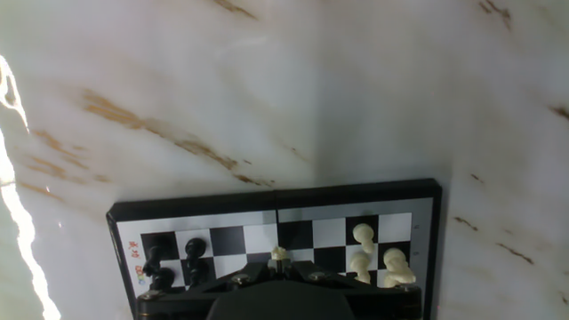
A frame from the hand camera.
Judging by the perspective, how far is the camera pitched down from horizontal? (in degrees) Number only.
67
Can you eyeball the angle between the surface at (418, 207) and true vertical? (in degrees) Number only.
89
